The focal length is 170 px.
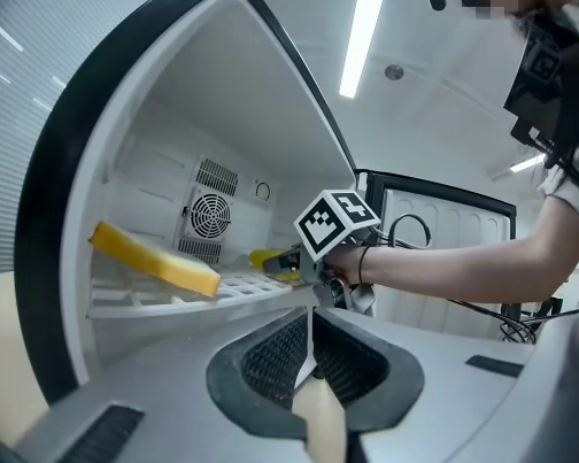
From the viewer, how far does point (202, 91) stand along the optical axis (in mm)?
162

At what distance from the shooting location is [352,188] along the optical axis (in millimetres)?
358

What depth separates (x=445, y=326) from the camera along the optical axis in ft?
0.864

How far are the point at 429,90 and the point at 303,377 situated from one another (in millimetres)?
3594

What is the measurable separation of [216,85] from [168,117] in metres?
0.118

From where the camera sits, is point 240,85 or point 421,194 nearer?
point 240,85

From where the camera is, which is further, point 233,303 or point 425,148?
point 425,148

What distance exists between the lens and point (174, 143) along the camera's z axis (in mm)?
234

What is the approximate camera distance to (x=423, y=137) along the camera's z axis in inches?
82.40

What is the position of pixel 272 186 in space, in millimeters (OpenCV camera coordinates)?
(-44, -115, 439)

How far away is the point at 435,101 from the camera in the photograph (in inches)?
68.60

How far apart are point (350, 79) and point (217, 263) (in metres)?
2.155

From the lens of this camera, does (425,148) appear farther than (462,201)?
Yes

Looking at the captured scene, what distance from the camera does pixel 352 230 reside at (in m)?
0.180

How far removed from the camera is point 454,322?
0.258 meters

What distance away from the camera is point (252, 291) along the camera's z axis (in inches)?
8.49

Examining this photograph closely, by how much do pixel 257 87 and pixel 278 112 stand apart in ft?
0.145

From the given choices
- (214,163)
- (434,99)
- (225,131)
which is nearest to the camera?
(225,131)

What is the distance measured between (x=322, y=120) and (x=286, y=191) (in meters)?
0.249

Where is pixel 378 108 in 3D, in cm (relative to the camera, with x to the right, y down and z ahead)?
(143.6, -203.0, 222.9)

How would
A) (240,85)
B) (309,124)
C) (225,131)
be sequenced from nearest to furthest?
(240,85) → (309,124) → (225,131)

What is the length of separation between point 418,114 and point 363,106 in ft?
3.066

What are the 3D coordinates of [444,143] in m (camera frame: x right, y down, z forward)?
(2.499, -1.427, 1.972)
